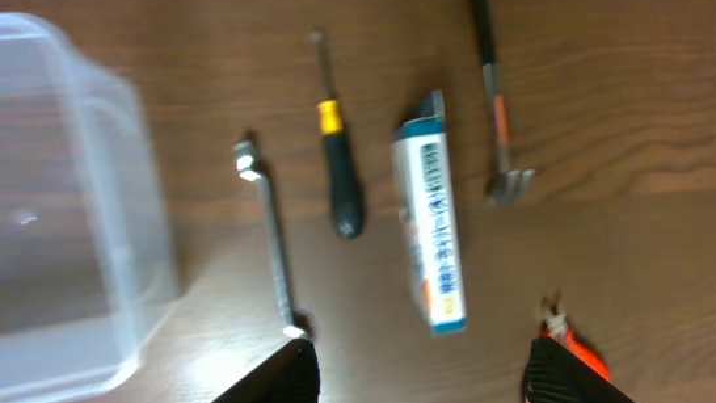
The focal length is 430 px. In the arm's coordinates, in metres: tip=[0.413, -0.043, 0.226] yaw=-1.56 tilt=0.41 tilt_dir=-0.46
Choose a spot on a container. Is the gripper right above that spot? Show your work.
Container: pixel (88, 282)
Where the gripper would land: (358, 241)
Gap right in the image ≈ -0.189 m
Gap up in the image ≈ -0.027 m
Image right, in the arm's axes = (cos(yaw), sin(yaw)) = (cos(-1.56), sin(-1.56)) = (0.011, -1.000)
Image up, in the arm's axes = (-sin(yaw), cos(yaw)) = (1.000, 0.011)
Move = gap right × image right + gap up × image up = -0.189 × (0.011, -1.000) + (-0.027) × (1.000, 0.011) = (-0.029, 0.189) m
Goal = tip + move = (0.413, -0.043) + (-0.029, 0.189) = (0.384, 0.146) m
Length of the move = √((-0.029)² + 0.189²) = 0.191 m
Lined up (within 0.02 m)? 0.191 ≥ 0.02, so no
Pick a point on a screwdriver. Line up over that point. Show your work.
Screwdriver: pixel (348, 200)
Where the gripper would land: (358, 241)
Gap right in the image ≈ -0.008 m
Gap up in the image ≈ 0.032 m
Image right, in the arm's axes = (cos(yaw), sin(yaw)) = (cos(-1.56), sin(-1.56)) = (0.011, -1.000)
Image up, in the arm's axes = (-sin(yaw), cos(yaw)) = (1.000, 0.011)
Move = gap right × image right + gap up × image up = -0.008 × (0.011, -1.000) + 0.032 × (1.000, 0.011) = (0.032, 0.008) m
Goal = tip + move = (0.413, -0.043) + (0.032, 0.008) = (0.445, -0.035) m
Length of the move = √(0.032² + 0.008²) = 0.033 m
Lined up before the move (within 0.02 m)? 0.033 ≥ 0.02, so no
